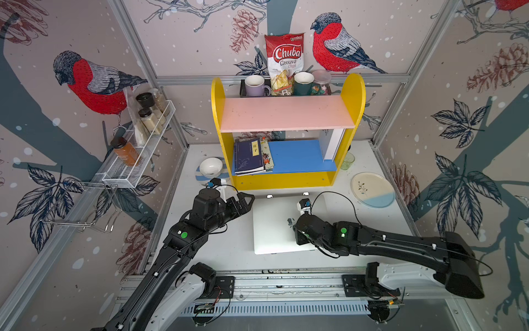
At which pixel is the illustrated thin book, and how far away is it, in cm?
(268, 161), 94.1 cm
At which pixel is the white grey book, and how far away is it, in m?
(335, 142), 0.861 m
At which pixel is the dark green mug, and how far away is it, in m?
(303, 82), 0.814 m
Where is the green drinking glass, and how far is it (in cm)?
(348, 159), 110.5 cm
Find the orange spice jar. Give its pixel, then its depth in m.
(124, 149), 0.660 m
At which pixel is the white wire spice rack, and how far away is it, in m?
(96, 204), 0.662 m
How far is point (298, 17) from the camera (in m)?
0.79
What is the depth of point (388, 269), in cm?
61.3
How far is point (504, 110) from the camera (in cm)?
58.6
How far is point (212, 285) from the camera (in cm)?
67.7
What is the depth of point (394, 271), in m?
0.59
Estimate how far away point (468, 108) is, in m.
0.69
